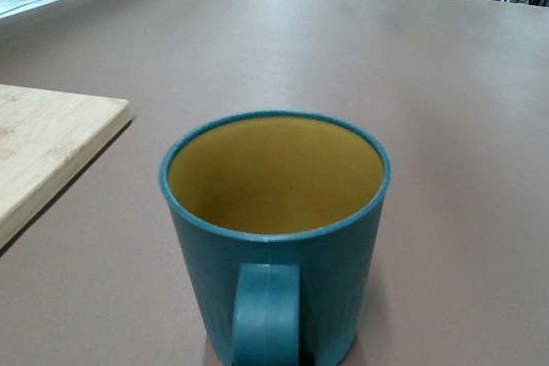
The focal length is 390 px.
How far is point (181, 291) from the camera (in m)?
0.214
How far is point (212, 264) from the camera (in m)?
0.131
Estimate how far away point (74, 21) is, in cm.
59.6
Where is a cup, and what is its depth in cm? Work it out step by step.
Location: (274, 192)
Edge pixels: (255, 112), (335, 365)
Size in pixels = √((335 − 255)² + (365 − 112)²) = 265 px
Physical size ≈ 11.6 cm
Depth = focal length × physical size / size in pixels = 390 × 11.6 / 265 = 17.1 cm
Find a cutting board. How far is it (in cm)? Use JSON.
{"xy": [36, 136], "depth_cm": 29.2}
